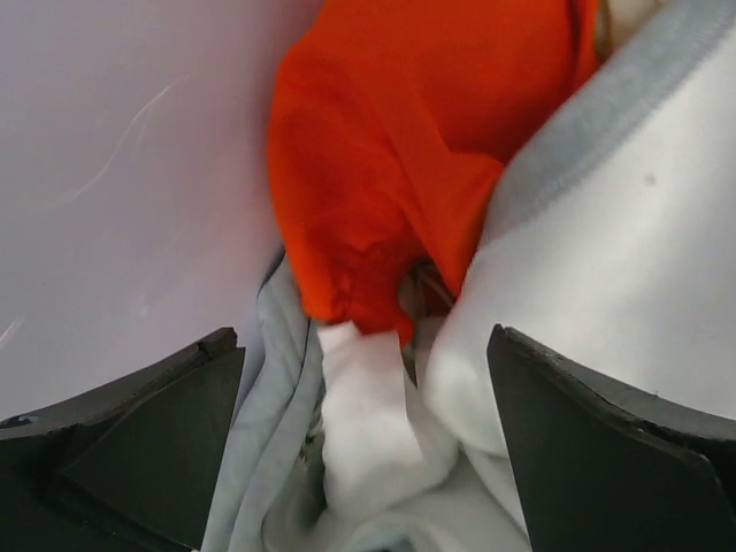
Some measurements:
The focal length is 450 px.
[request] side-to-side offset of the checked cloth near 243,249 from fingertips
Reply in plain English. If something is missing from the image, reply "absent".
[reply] absent
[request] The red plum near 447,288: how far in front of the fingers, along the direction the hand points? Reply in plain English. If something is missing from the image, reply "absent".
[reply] absent
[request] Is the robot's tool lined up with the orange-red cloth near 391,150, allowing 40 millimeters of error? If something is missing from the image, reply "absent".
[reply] Yes
